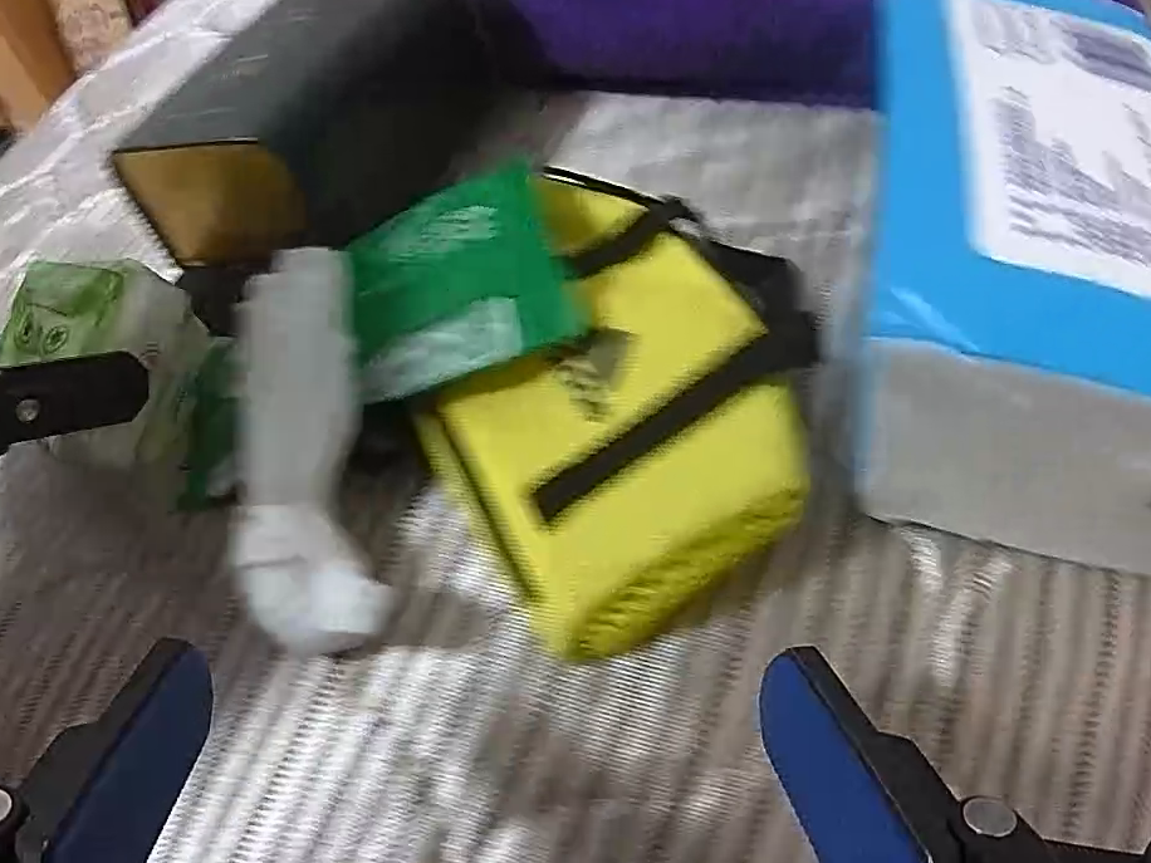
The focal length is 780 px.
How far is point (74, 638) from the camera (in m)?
0.190
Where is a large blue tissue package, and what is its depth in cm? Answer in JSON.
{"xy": [1086, 243], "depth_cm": 10.1}
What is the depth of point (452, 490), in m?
0.183
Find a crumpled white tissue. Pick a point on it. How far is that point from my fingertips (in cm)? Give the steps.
Where the fingertips would meet: pixel (492, 656), depth ~ 12.9 cm
Crumpled white tissue: pixel (300, 456), depth ~ 16.8 cm
Forward = object depth - fingertip depth = 16.8 - 12.9 = 3.9 cm
Right of the fingertips ~ -4.2 cm
Down from the fingertips ~ -3.4 cm
Straight-line distance = sqrt(forward**2 + right**2 + down**2) = sqrt(3.9**2 + (-4.2)**2 + (-3.4)**2) = 6.7 cm
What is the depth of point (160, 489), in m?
0.211
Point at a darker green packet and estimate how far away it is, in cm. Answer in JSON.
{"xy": [458, 280], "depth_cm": 17.3}
